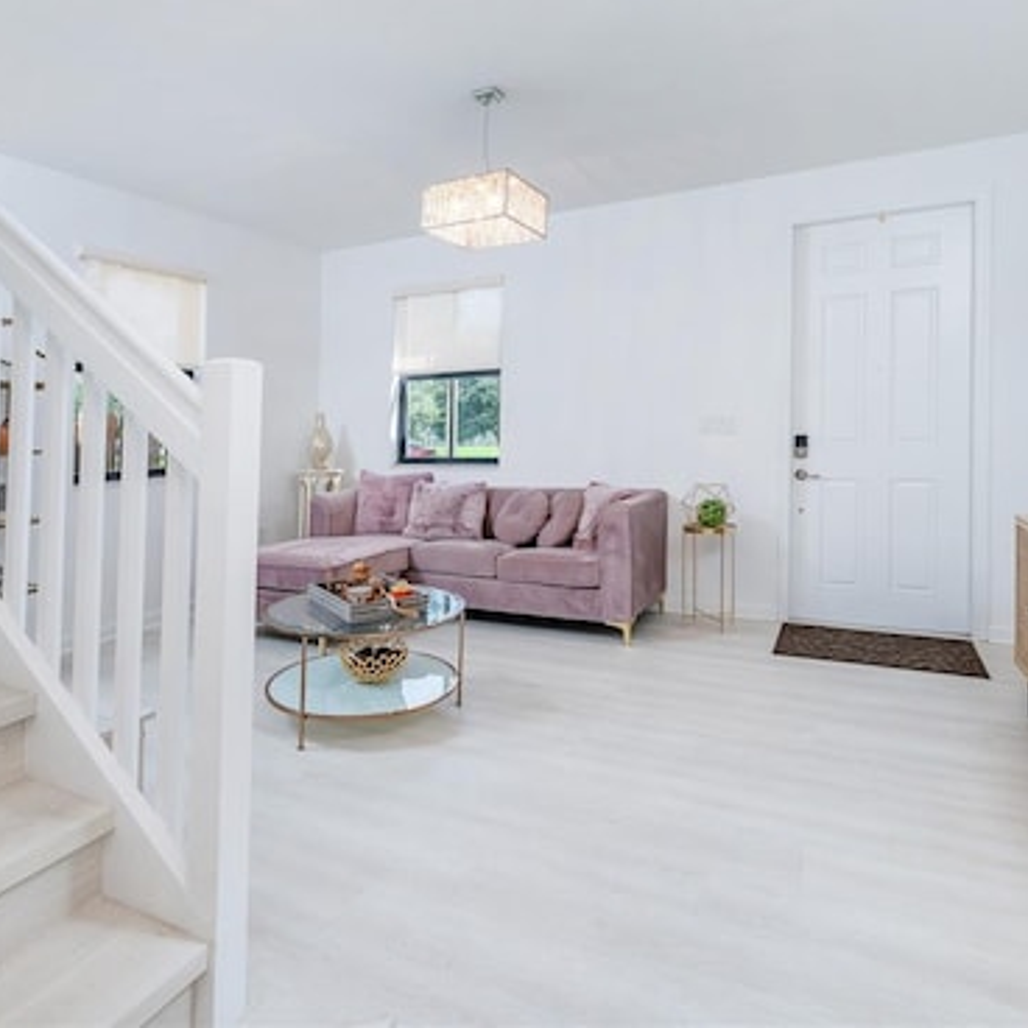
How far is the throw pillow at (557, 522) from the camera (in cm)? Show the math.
Edge pixels: (573, 488), (551, 548)
Physical size ~ 39.1 cm
Apparent size = sqrt((573 - 551)**2 + (548 - 488)**2) = 64 px
Focal length ~ 740 px
Depth = focal length * physical size / apparent size = 740 * 39.1 / 64 = 452.1 cm
